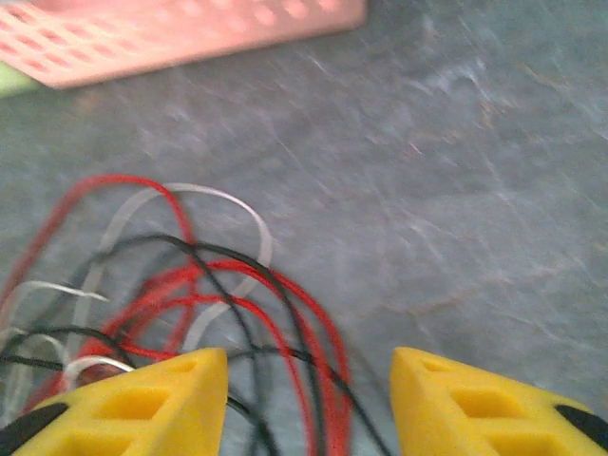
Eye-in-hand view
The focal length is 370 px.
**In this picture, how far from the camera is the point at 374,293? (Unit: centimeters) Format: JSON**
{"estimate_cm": 15.5}

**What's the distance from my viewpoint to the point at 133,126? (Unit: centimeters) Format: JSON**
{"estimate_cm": 20.8}

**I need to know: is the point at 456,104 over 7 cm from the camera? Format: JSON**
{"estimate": true}

